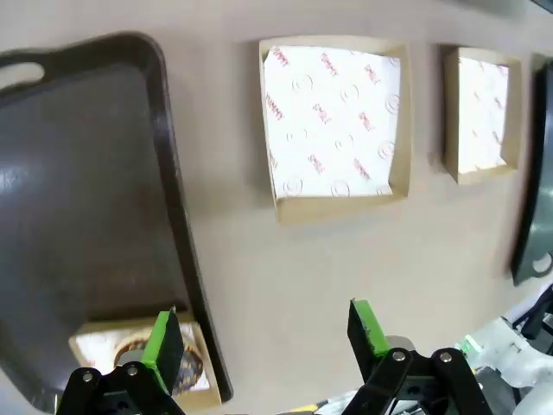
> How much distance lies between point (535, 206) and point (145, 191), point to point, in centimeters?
53.1
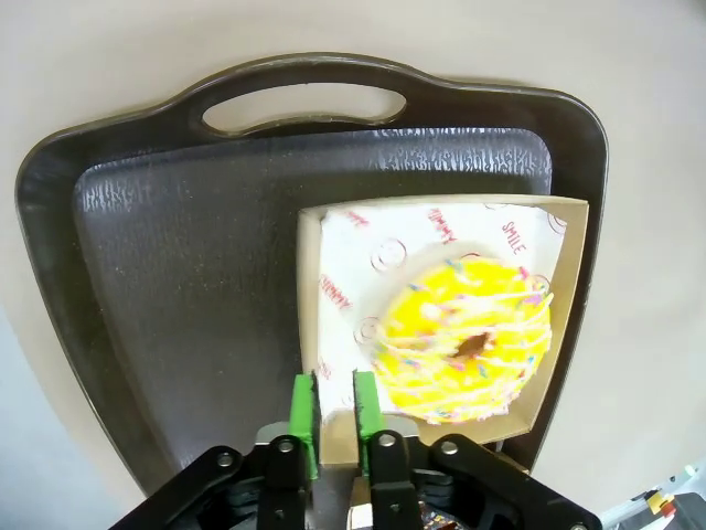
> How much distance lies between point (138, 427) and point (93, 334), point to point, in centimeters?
7.8
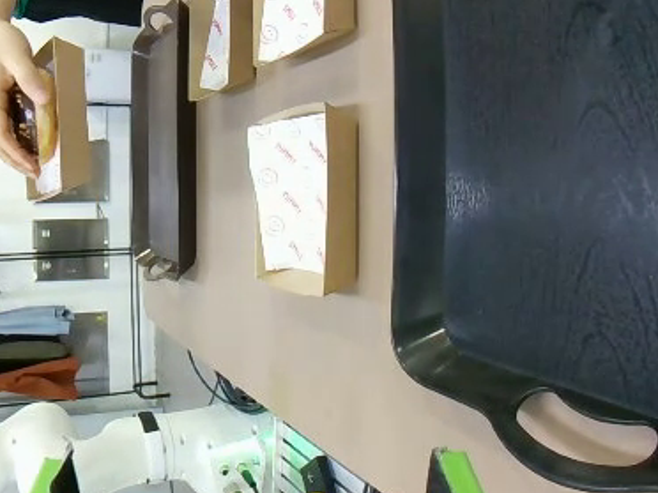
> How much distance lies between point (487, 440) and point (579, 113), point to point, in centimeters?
18.6
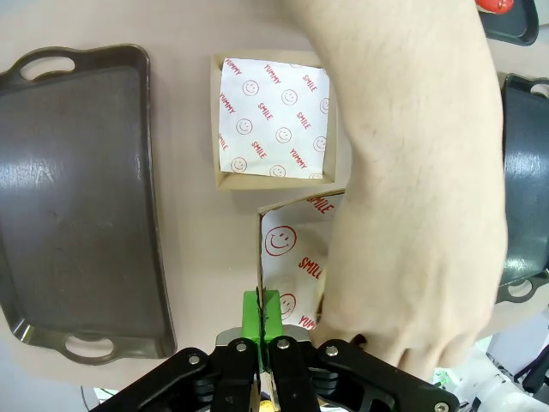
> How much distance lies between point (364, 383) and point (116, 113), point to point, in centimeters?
34.7
